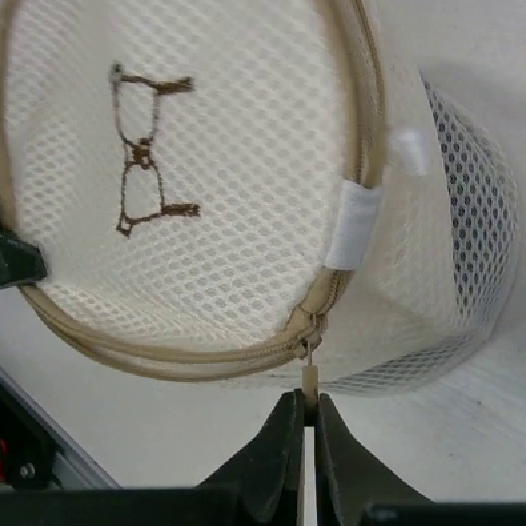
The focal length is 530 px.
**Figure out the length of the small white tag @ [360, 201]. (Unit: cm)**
2.1 cm

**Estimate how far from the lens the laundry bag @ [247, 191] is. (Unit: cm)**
14.2 cm

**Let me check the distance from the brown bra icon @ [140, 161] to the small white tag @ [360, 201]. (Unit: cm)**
7.3 cm

